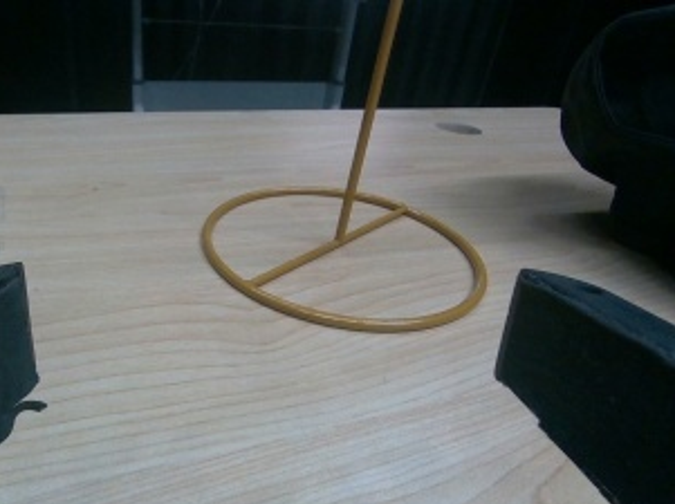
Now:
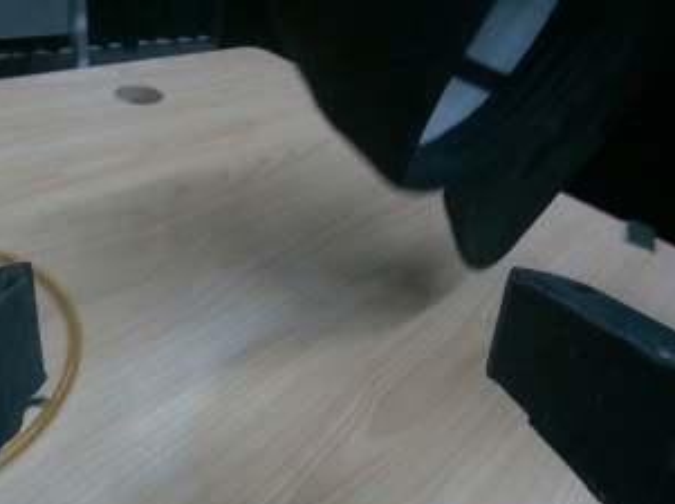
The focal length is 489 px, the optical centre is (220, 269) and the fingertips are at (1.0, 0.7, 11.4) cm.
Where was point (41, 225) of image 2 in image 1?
[411, 193]
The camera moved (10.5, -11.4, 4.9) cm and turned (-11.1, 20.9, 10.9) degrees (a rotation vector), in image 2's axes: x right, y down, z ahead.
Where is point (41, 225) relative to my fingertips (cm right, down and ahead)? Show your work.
Match in image 1: (411, 193)
Lens distortion: small
With the camera's turn undone = (411, 193) rotated by (11.1, -20.9, -10.9) degrees = (203, 82)
Parallax in x = 203 - 41 = 162 px
Pixels from centre = 203 - 220 = -17 px
Depth = (focal length × move right - pixels from centre × move ahead) / parallax = (489 × 10.5 - (-17) × 4.9) / 162 = (5134.5 - (-83.3)) / 162 = 5217.8 / 162 = 32.2 cm
Right of the camera = (x - centre x) × depth / focal length = (41 - 220) × 32.2 / 489 = -11.8 cm
Down from the camera = (y - centre y) × depth / focal length = (225 - 269) × 32.2 / 489 = -2.9 cm
From the fingertips = (right, down, depth) - fingertips = (-11.8, -2.9, 32.2) - (1.0, 0.7, 11.4) = (-12.8, -3.6, 20.8) cm
Would closing now pinch that exact spot? no
